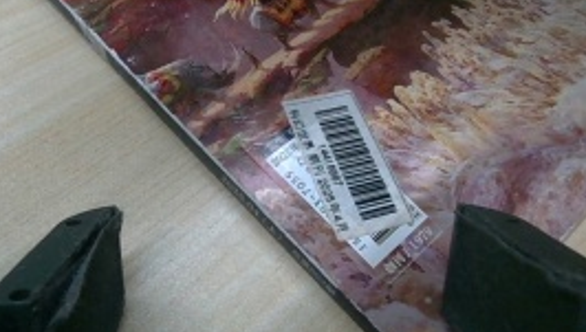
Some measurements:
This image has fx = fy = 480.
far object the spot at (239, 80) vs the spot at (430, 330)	The spot at (239, 80)
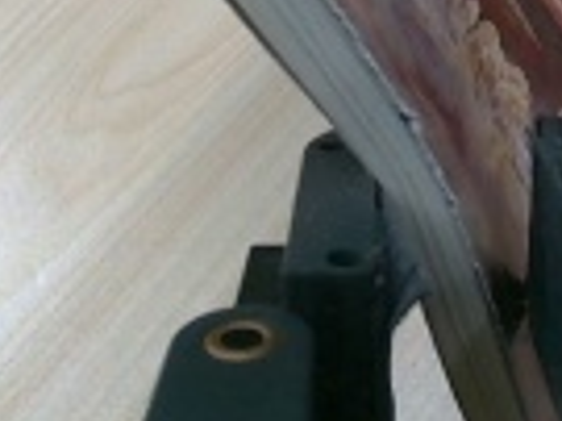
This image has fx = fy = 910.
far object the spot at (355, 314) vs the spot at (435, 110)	The spot at (435, 110)
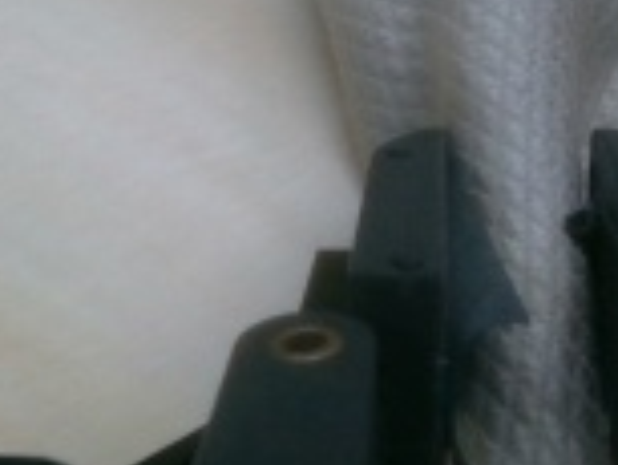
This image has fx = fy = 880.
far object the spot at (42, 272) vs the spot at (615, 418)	The spot at (42, 272)
